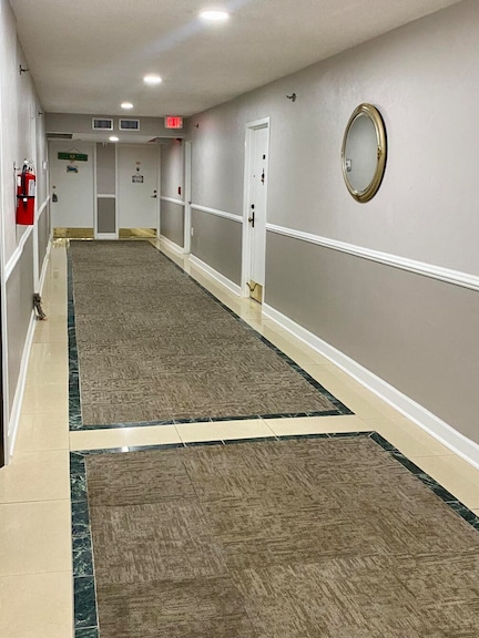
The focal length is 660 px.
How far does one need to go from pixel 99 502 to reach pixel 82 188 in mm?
11807

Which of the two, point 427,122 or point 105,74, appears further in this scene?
point 105,74

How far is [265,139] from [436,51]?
343cm

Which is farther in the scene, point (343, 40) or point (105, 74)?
point (105, 74)

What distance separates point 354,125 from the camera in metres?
4.57

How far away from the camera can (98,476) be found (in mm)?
3034

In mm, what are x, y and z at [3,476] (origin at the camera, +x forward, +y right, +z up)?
(2975, -1070, -715)

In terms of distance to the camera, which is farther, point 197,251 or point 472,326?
point 197,251

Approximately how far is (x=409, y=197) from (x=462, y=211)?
54cm

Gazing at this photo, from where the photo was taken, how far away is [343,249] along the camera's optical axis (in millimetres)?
4833

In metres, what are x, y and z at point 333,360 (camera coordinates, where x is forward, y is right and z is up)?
(5.06, 0.71, -0.31)

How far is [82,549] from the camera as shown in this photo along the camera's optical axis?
2.46m

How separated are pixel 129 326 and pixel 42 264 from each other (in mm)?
2996

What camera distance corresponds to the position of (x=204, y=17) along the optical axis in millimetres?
3733

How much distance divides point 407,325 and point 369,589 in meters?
1.97

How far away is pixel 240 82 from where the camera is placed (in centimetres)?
632

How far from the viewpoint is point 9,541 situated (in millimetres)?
2483

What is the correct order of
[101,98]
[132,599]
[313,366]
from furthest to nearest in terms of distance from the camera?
[101,98], [313,366], [132,599]

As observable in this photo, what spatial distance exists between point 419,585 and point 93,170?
496 inches

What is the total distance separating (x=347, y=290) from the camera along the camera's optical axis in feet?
15.8

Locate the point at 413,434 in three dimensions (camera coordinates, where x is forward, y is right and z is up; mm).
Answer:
(3711, 958, -637)

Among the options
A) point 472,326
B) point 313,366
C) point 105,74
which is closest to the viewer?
point 472,326

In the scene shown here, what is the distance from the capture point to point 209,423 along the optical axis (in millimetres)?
3713
